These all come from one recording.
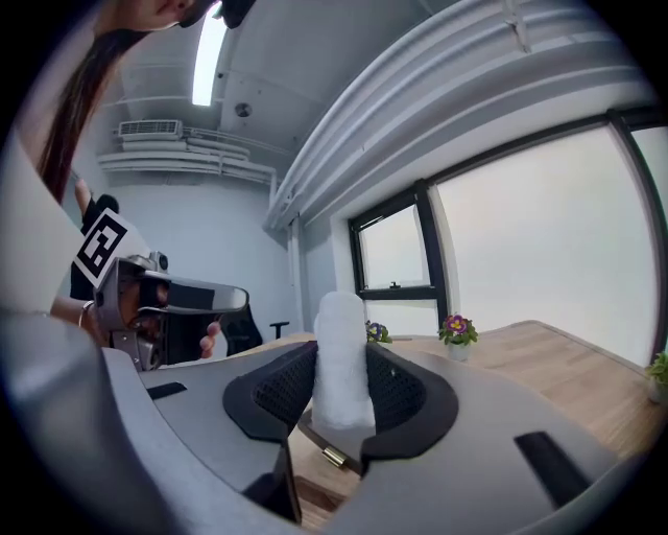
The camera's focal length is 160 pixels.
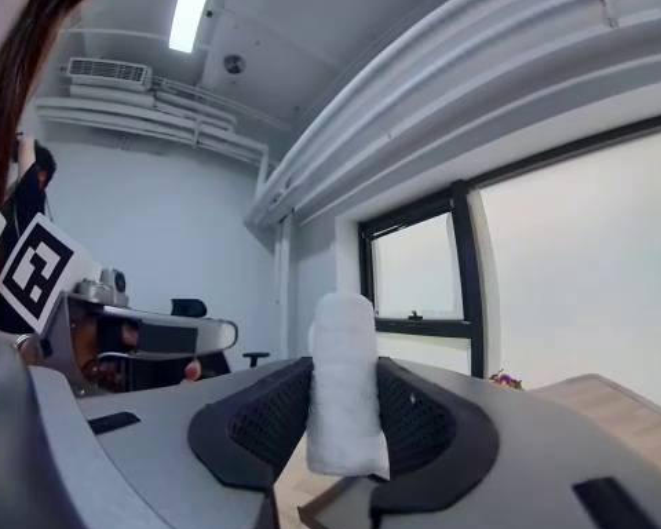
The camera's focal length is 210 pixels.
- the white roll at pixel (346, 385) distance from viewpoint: 0.09m.
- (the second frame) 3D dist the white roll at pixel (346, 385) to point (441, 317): 1.34m.
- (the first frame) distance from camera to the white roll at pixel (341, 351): 0.09m.
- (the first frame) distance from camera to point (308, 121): 1.72m.
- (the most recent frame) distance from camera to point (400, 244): 1.52m.
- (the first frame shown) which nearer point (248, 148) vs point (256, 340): Point (256, 340).
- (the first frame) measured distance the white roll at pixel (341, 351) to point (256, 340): 1.85m.
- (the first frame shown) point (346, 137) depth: 0.89m.
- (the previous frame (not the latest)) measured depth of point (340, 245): 1.69m.
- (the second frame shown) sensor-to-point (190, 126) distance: 1.59m.
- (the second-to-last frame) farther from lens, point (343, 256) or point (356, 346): Point (343, 256).
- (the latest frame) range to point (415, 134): 1.01m.
